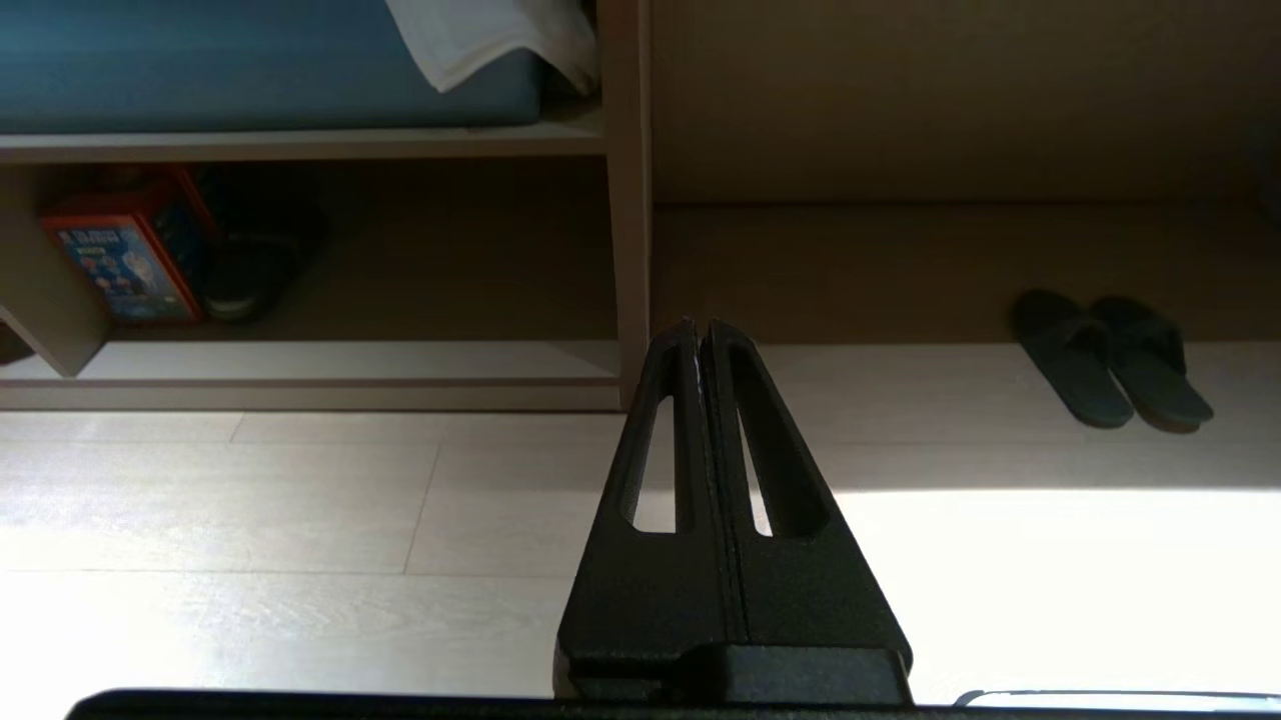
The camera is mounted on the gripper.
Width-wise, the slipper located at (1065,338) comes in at 11 centimetres.
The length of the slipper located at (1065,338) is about 26 centimetres.
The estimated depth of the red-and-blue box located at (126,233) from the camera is 88 centimetres.
